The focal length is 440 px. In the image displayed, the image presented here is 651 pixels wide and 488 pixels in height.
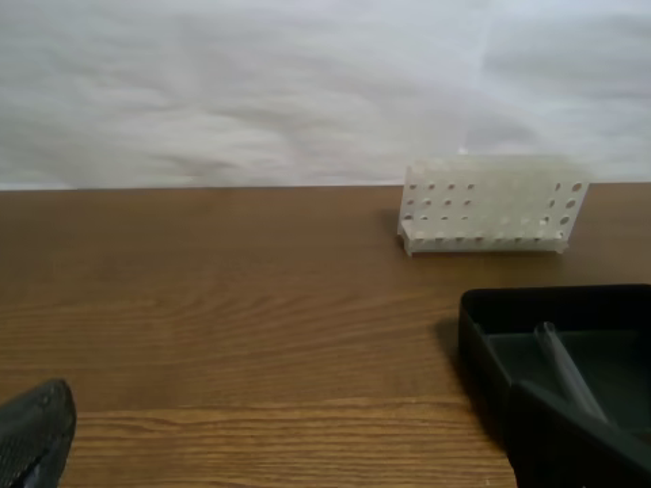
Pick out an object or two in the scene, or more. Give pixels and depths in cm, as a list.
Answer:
- tray (484,359): 31.9 cm
- rack (491,204): 47.5 cm

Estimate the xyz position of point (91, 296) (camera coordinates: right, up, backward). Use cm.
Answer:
(-22.2, -5.0, -39.7)

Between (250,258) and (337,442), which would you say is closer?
(337,442)

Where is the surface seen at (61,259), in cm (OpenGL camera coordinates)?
(-28.5, -1.7, -44.9)

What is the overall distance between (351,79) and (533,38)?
234 millimetres

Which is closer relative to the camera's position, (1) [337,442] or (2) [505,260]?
(1) [337,442]

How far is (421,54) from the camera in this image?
1.873ft

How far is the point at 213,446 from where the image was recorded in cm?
27.5

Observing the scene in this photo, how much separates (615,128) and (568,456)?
0.719 m

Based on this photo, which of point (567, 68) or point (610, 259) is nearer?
point (610, 259)

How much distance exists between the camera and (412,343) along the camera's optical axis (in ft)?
1.219

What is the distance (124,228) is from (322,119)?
294 mm

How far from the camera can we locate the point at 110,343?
34.6 centimetres

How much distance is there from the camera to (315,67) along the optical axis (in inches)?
22.11

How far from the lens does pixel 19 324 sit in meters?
0.358

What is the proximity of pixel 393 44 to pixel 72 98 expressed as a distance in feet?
1.372

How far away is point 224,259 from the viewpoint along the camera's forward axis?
466mm

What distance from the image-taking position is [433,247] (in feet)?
1.620
